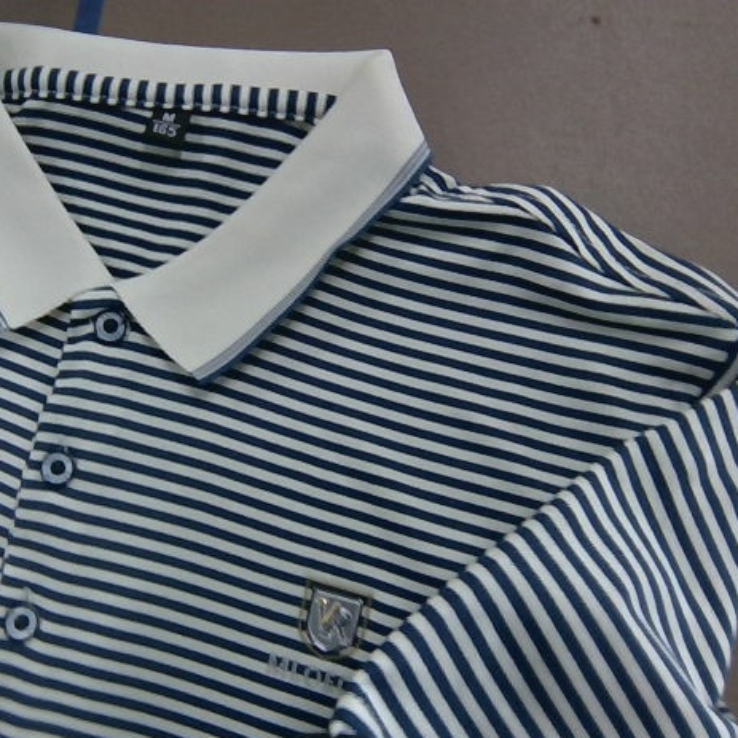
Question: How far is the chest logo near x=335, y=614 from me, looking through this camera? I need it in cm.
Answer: 22.4

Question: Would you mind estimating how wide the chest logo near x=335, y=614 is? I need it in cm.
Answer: 2.0

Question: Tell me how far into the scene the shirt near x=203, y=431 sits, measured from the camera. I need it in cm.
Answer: 24.2

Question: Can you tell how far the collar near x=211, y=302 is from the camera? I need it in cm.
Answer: 24.7

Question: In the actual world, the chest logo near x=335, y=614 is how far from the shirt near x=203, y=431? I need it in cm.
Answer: 7.1

